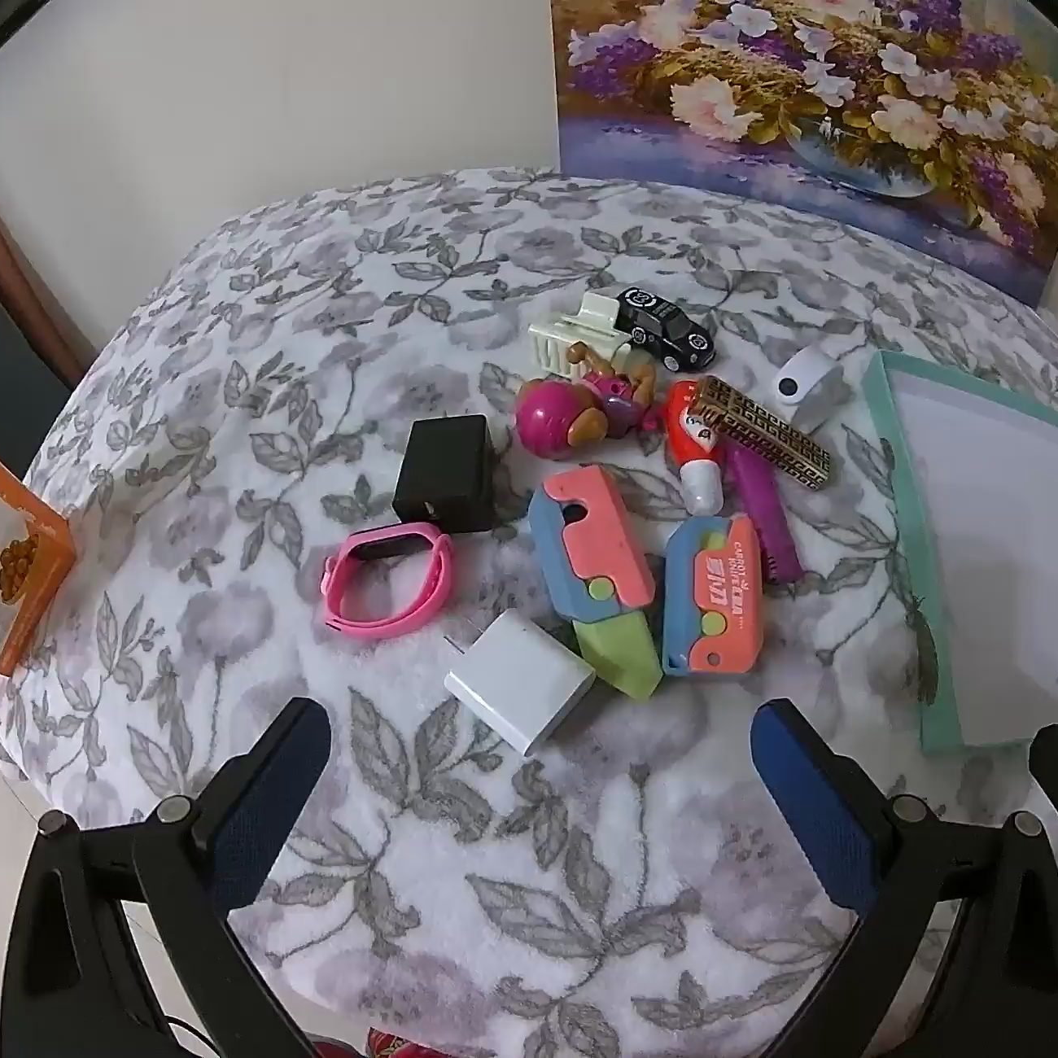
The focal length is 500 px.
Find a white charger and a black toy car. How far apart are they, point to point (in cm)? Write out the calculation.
White charger: at (514, 677), depth ≈ 18.1 cm
Black toy car: at (654, 321), depth ≈ 26.1 cm
Difference across the image ≈ 19.7 cm
Depth difference = 26.1 − 18.1 = 8.0 cm
Straight-line distance = √(difference across the image² + depth difference²) = √(19.7² + 8.0²) = 21.3 cm
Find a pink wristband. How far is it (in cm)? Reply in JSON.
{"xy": [387, 541], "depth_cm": 22.5}
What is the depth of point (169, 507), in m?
0.267
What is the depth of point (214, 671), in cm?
21.7
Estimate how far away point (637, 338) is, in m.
0.277
